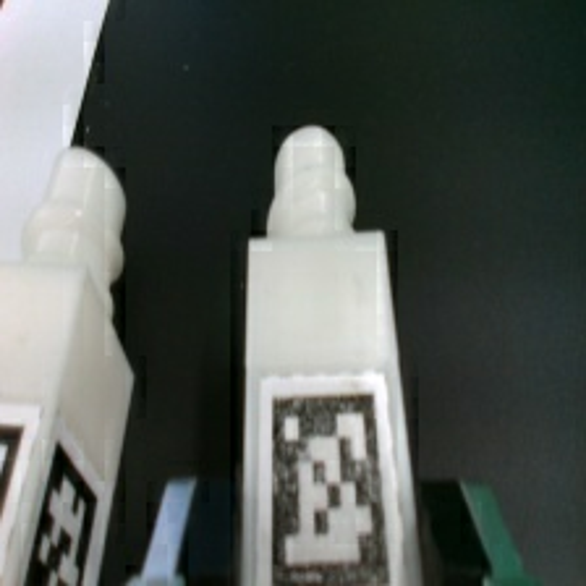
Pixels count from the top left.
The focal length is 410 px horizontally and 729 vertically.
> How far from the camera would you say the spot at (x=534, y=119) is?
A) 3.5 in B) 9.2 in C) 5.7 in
C
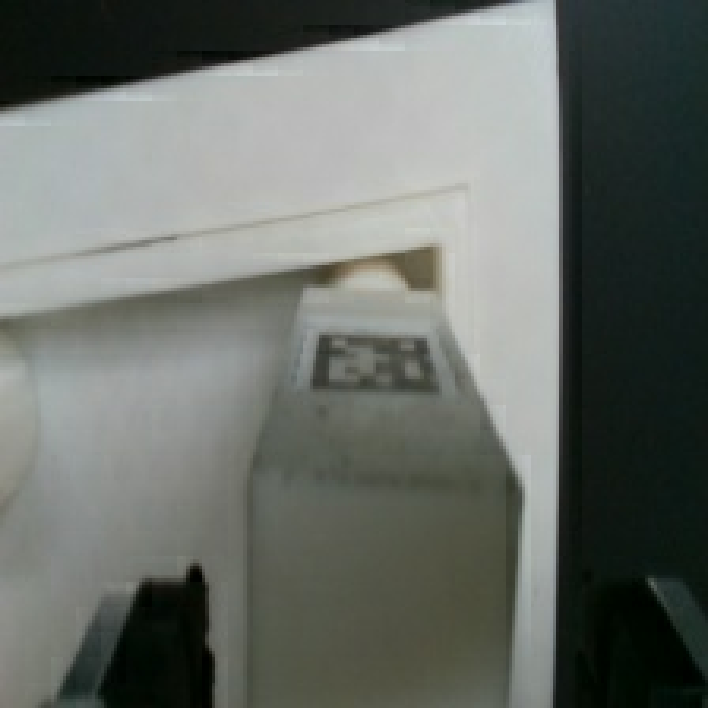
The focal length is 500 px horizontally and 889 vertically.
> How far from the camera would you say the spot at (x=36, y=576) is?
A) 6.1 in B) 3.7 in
A
